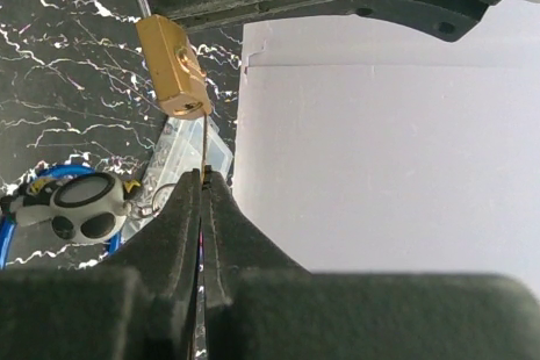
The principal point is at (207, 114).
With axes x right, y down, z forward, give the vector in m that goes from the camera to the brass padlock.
(-0.010, -0.015, 0.140)
